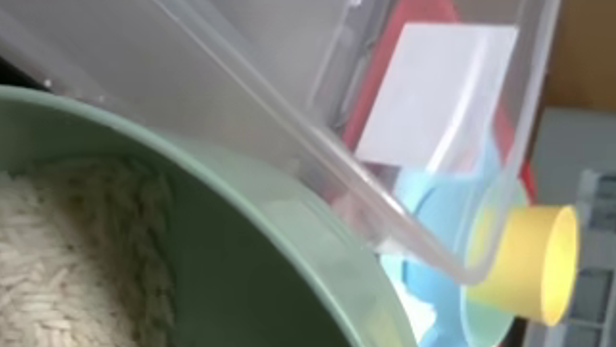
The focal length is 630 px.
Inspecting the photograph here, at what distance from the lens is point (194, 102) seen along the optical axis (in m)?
0.251

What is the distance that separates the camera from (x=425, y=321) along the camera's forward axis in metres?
0.385

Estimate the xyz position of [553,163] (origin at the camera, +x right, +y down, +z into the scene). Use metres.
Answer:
(0.227, -0.010, 0.550)

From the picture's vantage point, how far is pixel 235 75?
0.137 metres

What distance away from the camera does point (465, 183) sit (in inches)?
9.88

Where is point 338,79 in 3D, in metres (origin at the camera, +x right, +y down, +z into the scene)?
(0.017, -0.046, 0.315)

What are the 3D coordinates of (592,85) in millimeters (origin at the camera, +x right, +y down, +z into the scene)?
(335, -106, 701)

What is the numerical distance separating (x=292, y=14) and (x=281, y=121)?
5.99 inches

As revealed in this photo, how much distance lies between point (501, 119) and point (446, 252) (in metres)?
0.077

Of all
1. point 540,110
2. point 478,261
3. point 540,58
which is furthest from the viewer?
point 540,110

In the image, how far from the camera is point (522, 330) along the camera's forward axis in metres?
0.511

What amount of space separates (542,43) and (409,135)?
71mm

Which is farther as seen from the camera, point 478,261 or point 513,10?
point 513,10

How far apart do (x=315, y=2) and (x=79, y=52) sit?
123 mm

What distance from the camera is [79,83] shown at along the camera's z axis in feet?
0.703

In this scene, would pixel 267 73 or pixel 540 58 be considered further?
pixel 540 58

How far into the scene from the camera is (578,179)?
534 mm

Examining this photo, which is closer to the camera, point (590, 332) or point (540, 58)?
point (540, 58)

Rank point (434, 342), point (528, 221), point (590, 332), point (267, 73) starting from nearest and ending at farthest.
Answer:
point (267, 73) → point (528, 221) → point (434, 342) → point (590, 332)

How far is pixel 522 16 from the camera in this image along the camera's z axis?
0.908 ft

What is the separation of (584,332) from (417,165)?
0.312 meters

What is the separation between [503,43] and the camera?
0.276m

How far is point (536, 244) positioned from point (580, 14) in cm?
37.9
